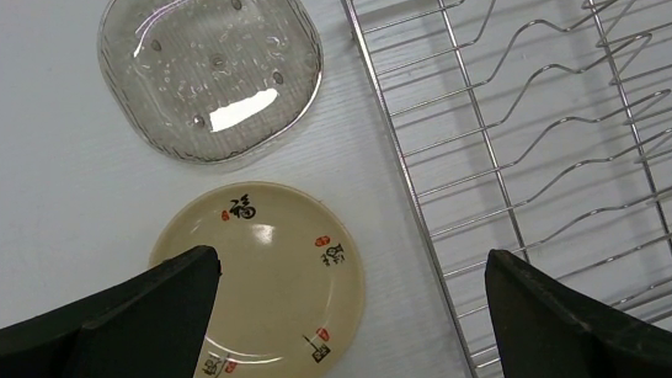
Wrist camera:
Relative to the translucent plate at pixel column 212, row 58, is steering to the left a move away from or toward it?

Toward

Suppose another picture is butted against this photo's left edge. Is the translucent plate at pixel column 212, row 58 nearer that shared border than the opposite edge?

Yes

